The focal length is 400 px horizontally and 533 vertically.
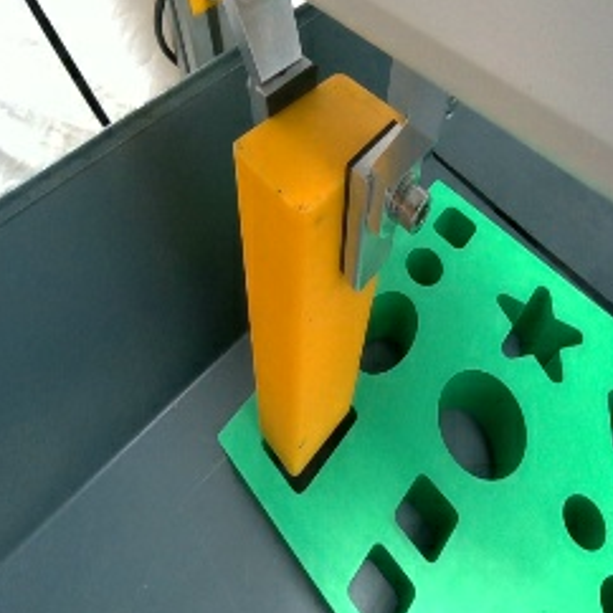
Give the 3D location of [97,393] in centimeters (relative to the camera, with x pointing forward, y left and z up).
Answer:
(25.9, 13.8, -4.3)

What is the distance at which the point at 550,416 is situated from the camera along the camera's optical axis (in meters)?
0.240

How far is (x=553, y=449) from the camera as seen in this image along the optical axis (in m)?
0.232

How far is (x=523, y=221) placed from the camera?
35.7 cm

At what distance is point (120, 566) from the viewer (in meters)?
0.255

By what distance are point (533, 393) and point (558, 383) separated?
0.018 m

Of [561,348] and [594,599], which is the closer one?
[594,599]

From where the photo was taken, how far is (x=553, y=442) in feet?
0.766

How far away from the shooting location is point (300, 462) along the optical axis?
8.97 inches

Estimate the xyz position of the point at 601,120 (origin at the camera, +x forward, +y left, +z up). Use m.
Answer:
(0.059, -0.044, 0.021)

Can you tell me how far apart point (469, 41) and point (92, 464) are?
298mm

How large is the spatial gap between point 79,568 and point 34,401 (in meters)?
0.089

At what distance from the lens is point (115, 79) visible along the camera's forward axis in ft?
0.961

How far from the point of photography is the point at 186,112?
23.1 centimetres

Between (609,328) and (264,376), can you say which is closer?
(264,376)

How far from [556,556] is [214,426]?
0.220 meters

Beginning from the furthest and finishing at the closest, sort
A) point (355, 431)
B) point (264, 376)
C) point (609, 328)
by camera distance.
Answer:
1. point (609, 328)
2. point (355, 431)
3. point (264, 376)

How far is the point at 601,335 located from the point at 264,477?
0.232 meters

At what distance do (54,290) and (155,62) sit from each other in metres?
0.165

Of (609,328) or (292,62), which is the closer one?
(292,62)

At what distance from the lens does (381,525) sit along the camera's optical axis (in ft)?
0.711

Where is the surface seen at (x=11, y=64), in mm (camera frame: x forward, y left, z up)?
(246, 186, 114)

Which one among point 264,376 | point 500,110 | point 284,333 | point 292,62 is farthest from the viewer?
point 264,376
